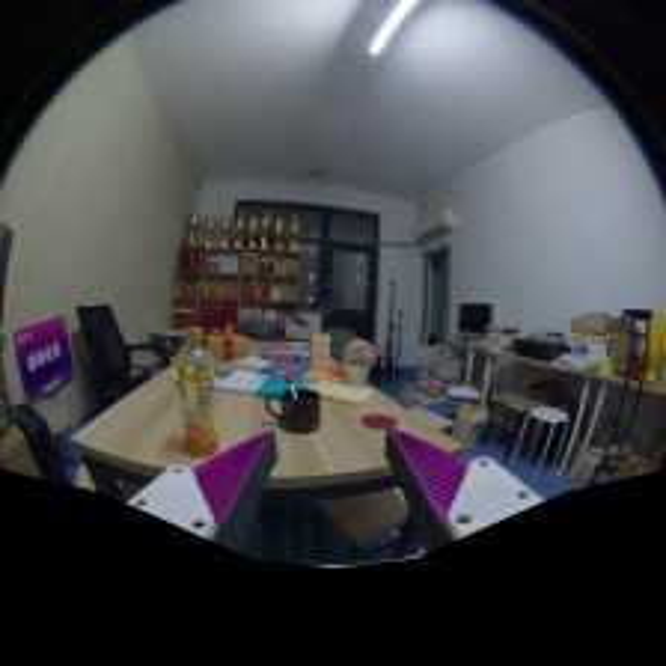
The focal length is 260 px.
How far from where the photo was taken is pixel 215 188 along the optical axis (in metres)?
3.304

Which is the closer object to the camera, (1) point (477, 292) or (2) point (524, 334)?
(2) point (524, 334)

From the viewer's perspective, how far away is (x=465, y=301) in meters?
3.058

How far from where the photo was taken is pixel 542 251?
1.718 meters

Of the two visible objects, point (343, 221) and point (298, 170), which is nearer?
point (298, 170)

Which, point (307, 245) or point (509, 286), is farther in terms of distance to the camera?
point (307, 245)

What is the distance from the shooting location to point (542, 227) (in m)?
1.655

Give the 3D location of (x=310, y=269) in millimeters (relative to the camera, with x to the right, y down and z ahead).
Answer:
(-347, -962, 3894)

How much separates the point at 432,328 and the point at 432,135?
308.0 centimetres

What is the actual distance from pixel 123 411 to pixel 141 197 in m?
2.399

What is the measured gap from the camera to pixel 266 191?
3529 millimetres

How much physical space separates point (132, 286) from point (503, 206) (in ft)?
13.076

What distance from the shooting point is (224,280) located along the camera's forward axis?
3438 millimetres

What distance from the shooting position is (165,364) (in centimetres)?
190.7

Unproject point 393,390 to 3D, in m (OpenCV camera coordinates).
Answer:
(0.799, 0.778, 3.322)

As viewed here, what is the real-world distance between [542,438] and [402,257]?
355.3 cm

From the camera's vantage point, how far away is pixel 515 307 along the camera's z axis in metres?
2.167

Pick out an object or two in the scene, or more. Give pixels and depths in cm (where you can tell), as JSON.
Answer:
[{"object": "clear bottle", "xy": [197, 396]}, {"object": "strip light", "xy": [393, 25]}, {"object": "dark office chair", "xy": [108, 349]}, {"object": "round wooden table", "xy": [165, 426], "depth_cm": 44.2}, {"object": "monitor", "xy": [477, 319], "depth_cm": 272.3}, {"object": "purple sign", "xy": [43, 355]}]
